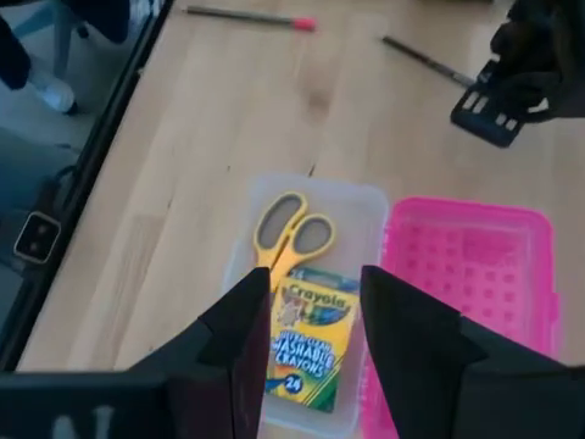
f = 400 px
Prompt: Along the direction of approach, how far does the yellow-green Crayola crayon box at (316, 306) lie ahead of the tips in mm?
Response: 196mm

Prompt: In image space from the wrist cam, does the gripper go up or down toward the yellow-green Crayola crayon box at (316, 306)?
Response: Down

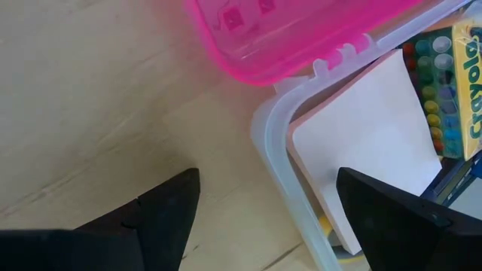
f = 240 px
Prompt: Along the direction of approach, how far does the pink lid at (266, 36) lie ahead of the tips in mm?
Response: 19mm

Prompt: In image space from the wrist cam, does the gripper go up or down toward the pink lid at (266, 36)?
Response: Up

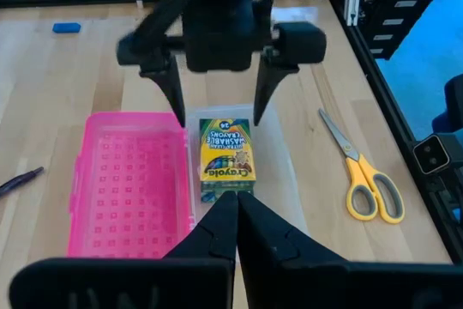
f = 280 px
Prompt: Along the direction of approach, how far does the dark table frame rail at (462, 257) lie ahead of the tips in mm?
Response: 181mm

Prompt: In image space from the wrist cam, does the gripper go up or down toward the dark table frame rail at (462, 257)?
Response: Down

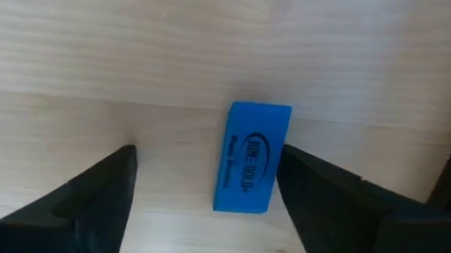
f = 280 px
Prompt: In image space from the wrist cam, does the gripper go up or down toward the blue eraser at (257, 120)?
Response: Up

